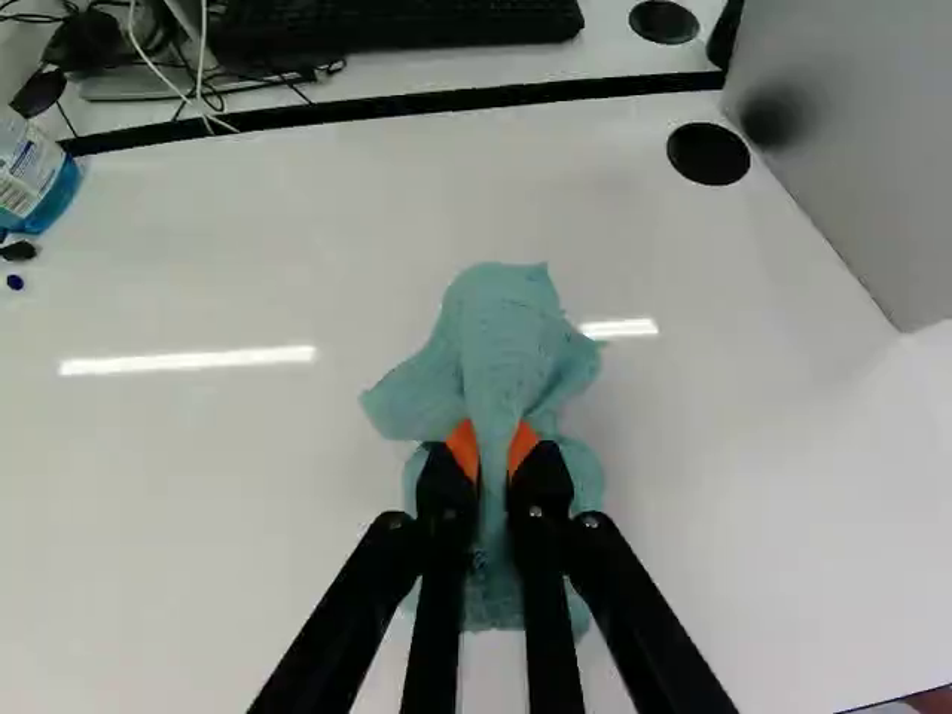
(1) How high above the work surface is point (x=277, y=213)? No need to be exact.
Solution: 0 millimeters
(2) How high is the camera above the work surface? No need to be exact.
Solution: 291 millimeters
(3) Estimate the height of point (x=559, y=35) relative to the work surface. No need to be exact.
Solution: 21 millimeters
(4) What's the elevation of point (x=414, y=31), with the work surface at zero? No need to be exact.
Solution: 29 millimeters
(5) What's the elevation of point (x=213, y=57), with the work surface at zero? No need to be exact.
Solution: 32 millimeters
